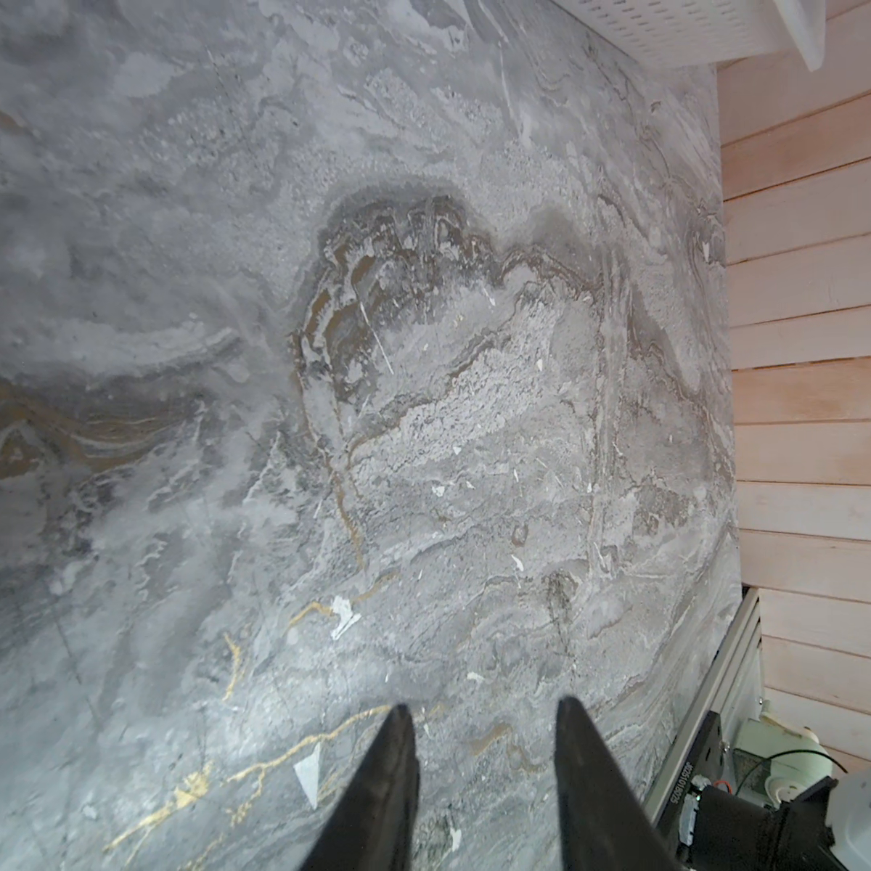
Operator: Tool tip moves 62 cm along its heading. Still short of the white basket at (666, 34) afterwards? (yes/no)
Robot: No
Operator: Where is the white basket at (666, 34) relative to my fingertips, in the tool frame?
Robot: 109 mm right, 161 mm up, 289 mm forward
